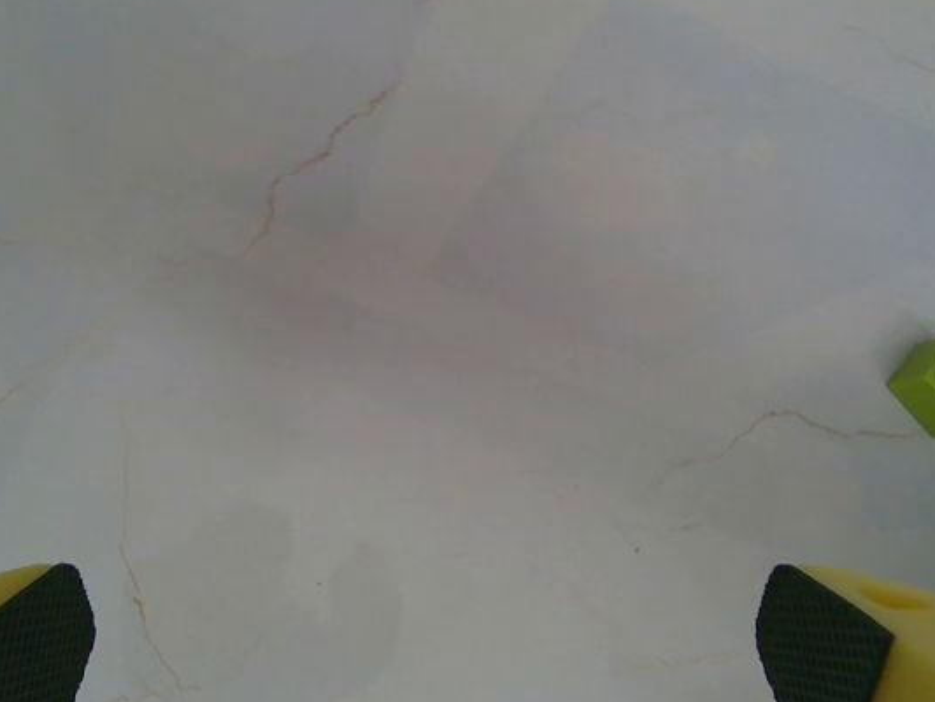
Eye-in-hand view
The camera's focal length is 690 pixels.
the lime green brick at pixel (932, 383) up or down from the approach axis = down
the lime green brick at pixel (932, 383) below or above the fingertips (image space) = above
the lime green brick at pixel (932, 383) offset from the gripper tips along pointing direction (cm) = 18.4
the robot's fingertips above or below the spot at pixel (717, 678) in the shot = above
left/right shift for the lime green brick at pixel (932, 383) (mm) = right by 216
